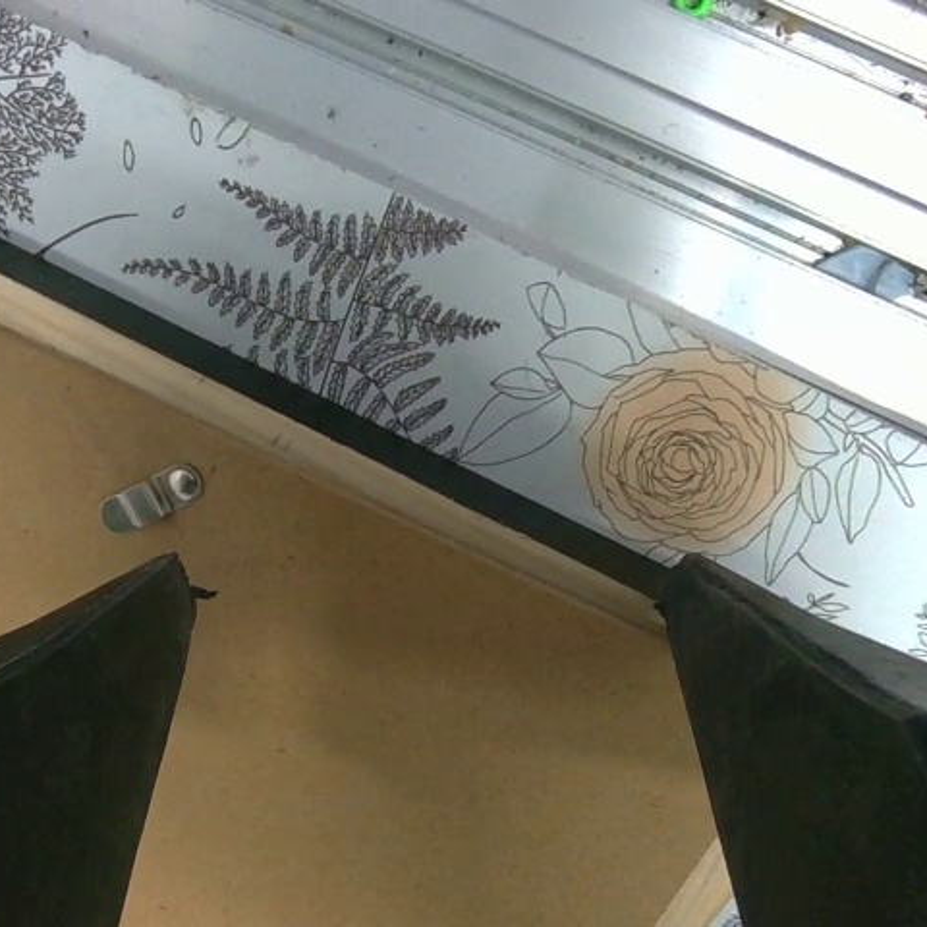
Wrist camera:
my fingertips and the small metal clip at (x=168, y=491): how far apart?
2.1 in.

